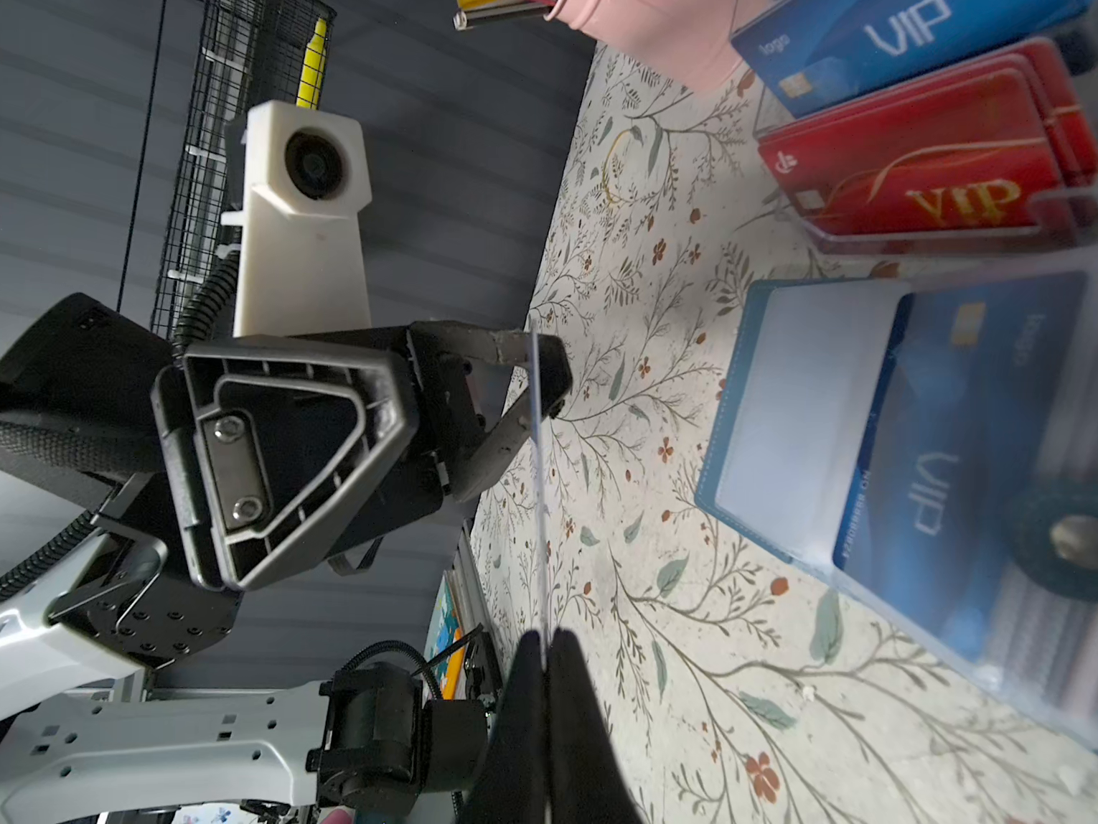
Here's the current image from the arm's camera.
Tell me how long the red card located at (942, 158) is, end to end. (Unit: cm) Use a full sentence. Answer: The longest side of the red card located at (942, 158) is approximately 8.2 centimetres.
Give me the width of the blue credit card located at (980, 344), please. (Unit: cm) Use a full sentence. Answer: The width across the blue credit card located at (980, 344) works out to 4.8 centimetres.
What depth does the camera see the blue credit card located at (980, 344) at? (Unit: cm) Use a full sentence. Answer: The distance between the lens and the blue credit card located at (980, 344) is 12.5 centimetres.
For this image, determine the depth of the red card located at (942, 158). (Unit: cm) Use a full sentence. Answer: Relative to the camera, the red card located at (942, 158) sits at a depth of 13.6 centimetres.
